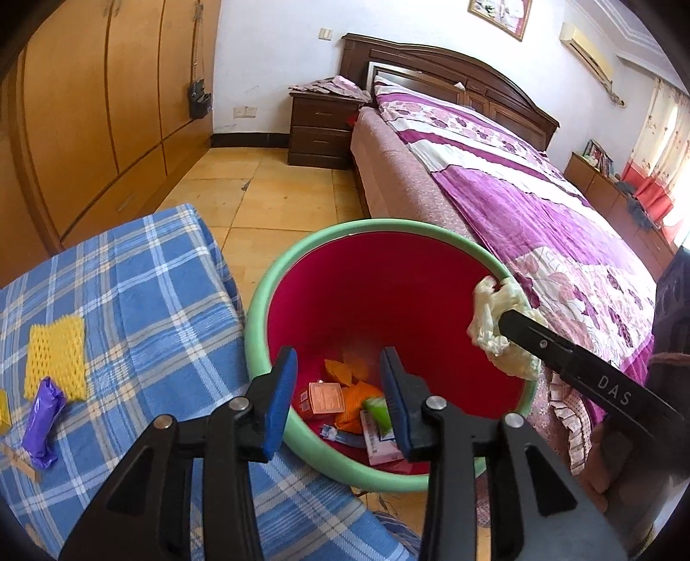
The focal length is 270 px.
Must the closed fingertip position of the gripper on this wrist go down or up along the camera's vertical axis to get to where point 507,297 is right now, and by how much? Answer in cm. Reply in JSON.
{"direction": "up", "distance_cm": 2.7}

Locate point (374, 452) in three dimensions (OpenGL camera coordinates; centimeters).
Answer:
(3.8, -19.3, -26.2)

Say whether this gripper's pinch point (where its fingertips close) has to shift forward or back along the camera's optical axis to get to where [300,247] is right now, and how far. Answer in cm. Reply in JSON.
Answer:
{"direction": "forward", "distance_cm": 9.1}

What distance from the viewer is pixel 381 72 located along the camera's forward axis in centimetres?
134.8

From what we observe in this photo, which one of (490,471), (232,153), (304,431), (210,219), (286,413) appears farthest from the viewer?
(232,153)

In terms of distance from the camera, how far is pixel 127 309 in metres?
0.177

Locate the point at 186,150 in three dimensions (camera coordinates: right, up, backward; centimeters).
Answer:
(-96.9, 84.0, -129.5)

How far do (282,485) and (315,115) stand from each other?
5.644ft

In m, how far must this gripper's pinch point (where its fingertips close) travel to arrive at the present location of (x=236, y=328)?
0.102

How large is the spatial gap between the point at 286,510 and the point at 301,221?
1214 mm

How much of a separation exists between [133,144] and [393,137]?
44.67 inches

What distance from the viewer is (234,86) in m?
1.405

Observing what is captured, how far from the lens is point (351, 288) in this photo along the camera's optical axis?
30.7 centimetres

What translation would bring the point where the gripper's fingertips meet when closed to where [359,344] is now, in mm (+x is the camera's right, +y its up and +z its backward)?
(27, -56, -273)

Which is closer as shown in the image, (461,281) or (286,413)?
(286,413)

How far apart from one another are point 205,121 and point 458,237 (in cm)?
194.7

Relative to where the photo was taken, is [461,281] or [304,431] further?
[461,281]

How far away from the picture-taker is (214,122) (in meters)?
1.589

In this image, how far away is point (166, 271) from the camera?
0.704ft

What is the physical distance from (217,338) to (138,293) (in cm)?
9.9

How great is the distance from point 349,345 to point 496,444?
0.351 meters

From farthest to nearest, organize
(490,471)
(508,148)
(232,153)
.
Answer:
(232,153) → (508,148) → (490,471)

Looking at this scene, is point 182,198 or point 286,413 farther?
point 182,198

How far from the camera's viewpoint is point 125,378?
5.51 inches

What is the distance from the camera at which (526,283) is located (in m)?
0.396

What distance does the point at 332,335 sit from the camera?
383mm

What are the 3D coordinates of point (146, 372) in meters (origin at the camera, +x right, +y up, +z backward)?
(-0.143, -0.064, -0.148)
